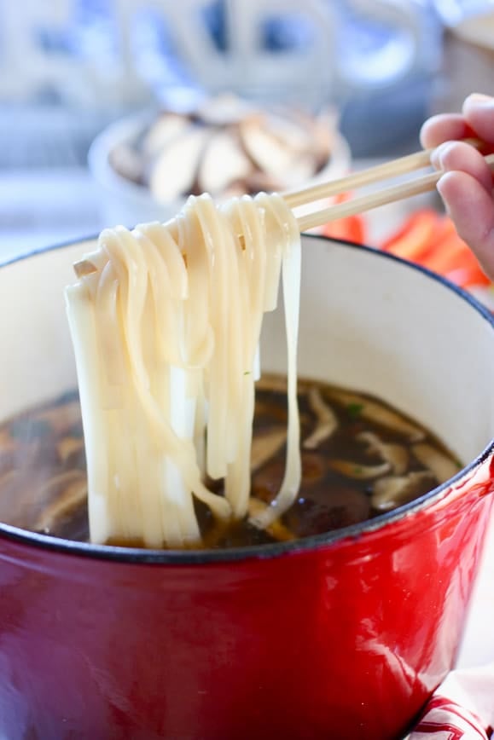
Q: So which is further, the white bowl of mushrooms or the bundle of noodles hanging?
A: The white bowl of mushrooms is more distant.
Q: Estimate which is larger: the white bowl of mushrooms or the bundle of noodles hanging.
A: The white bowl of mushrooms is bigger.
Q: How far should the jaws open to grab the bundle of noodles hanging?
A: About 89 mm across.
